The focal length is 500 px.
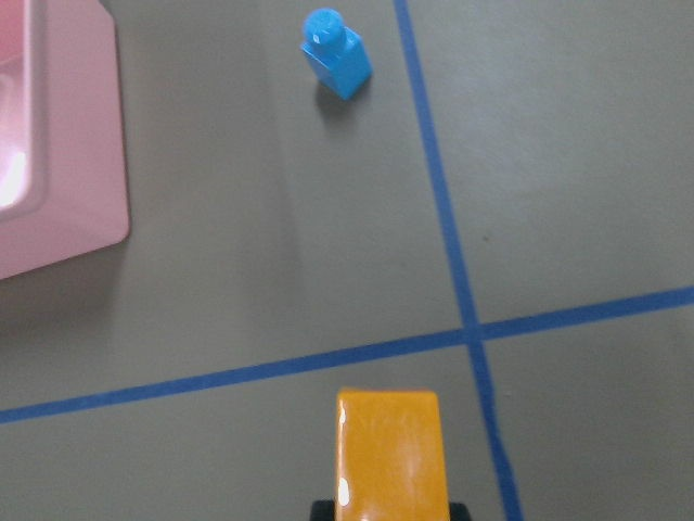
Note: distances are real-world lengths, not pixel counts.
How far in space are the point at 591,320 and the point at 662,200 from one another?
8.4 cm

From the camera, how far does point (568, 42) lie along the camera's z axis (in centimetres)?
33.5

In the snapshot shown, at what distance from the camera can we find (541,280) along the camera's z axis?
303 millimetres

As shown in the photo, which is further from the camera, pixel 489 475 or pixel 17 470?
pixel 17 470

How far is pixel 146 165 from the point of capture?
0.405 meters

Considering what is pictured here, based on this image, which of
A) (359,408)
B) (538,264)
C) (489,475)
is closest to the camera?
(359,408)

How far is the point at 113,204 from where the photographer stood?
0.377 metres

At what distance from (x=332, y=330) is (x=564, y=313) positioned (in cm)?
14.3

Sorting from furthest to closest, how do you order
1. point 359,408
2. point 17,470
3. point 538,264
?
1. point 17,470
2. point 538,264
3. point 359,408

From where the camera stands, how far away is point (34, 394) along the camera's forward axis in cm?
37.9

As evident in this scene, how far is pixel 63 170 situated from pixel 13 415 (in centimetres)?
19.6

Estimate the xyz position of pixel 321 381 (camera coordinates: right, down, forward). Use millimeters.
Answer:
(-17, 79, 323)

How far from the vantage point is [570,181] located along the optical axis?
0.312 m

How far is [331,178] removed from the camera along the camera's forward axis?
358 millimetres

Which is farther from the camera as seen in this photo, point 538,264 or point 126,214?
point 126,214

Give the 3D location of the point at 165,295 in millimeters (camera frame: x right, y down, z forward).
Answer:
(-135, 27, 370)

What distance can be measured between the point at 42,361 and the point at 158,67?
257 mm

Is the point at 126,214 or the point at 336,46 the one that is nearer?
the point at 336,46

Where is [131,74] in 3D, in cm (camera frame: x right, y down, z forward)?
(-18.8, -16.0, 43.4)

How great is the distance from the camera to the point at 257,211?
36.7 cm

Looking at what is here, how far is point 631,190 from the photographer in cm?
30.1

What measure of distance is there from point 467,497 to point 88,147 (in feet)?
1.134

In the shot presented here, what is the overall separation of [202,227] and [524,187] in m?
0.230
